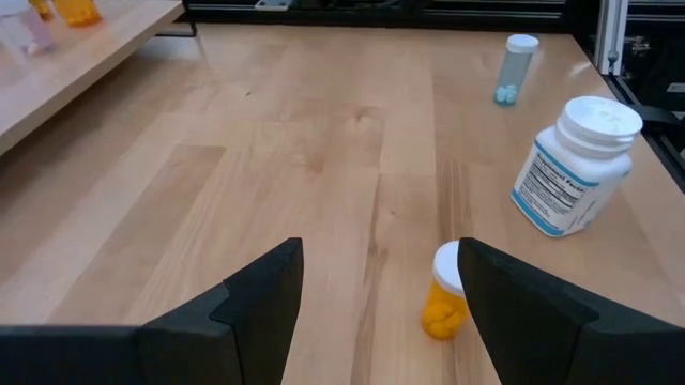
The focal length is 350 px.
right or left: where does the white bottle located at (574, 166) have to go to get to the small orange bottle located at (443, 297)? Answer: Left
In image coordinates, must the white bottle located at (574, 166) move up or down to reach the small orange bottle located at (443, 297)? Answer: Down
